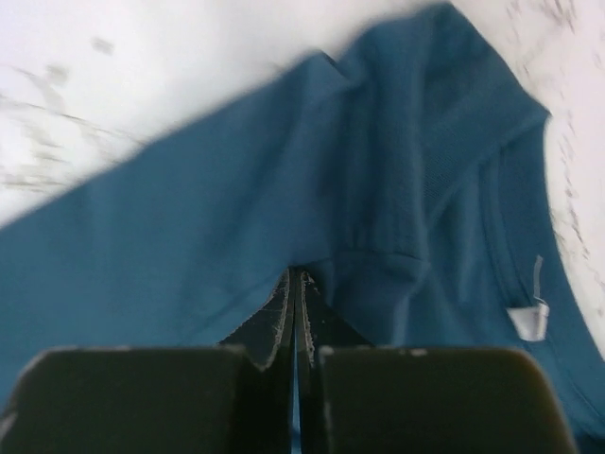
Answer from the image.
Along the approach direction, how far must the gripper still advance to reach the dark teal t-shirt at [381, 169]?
3.5 centimeters.
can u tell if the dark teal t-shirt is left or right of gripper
Right.
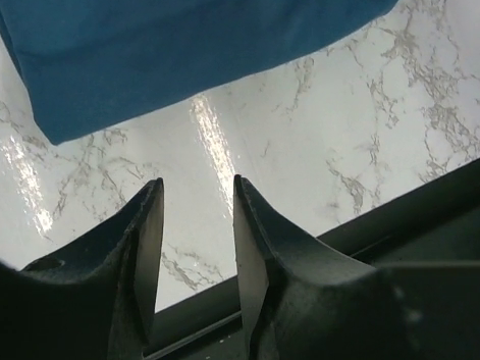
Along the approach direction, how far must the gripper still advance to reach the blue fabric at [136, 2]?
13.9 centimeters.
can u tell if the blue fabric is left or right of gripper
Left.
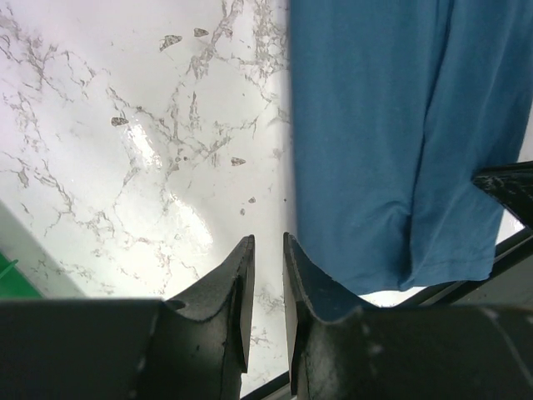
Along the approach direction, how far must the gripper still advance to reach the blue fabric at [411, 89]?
15.1 centimeters.
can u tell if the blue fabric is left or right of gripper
Right.
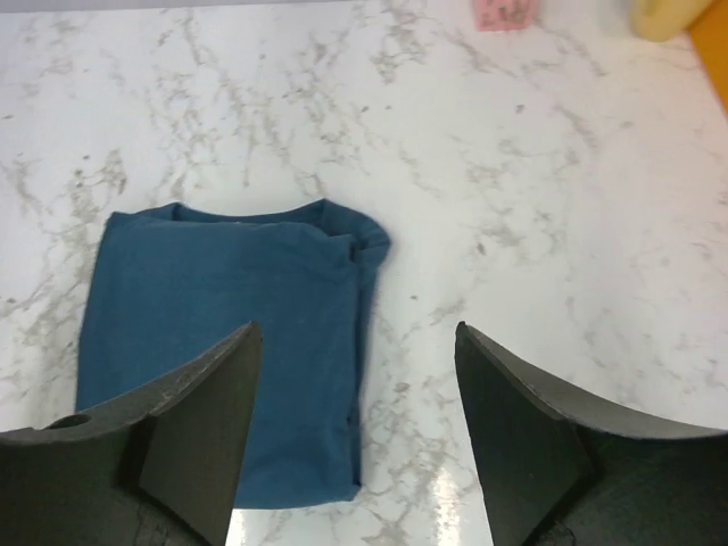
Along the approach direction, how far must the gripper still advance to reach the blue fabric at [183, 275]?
17.3 centimeters.
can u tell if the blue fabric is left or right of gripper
Left.
